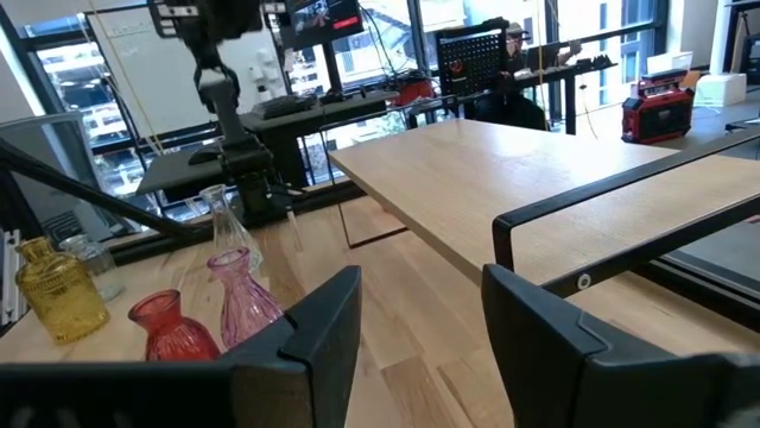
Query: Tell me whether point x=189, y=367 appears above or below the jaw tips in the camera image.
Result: below
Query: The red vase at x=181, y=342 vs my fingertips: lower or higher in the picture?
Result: lower
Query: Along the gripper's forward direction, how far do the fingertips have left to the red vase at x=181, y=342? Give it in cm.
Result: 14.5
